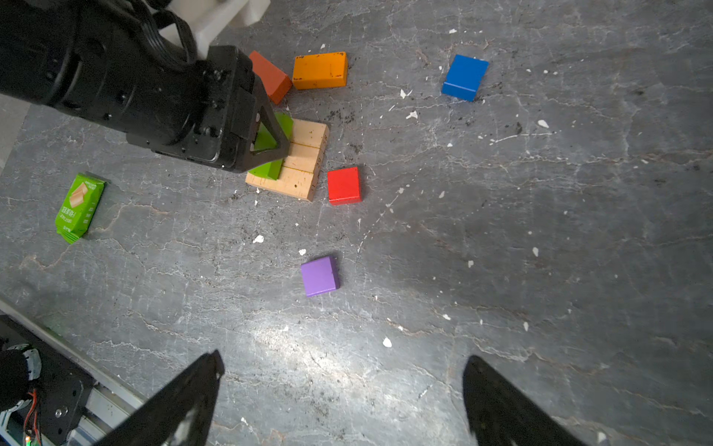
Q: Which is at a greater distance from the camera, the purple cube located at <320, 277> or the orange bar located at <320, 70>?
A: The orange bar
Q: Could you tell me whether the purple cube located at <320, 277> would fit into a gap 5.6 cm wide?
A: Yes
Q: Judging from the image, how far is the red-orange block located at <276, 81> from the red cube located at <342, 180> (cm)?
A: 13.5 cm
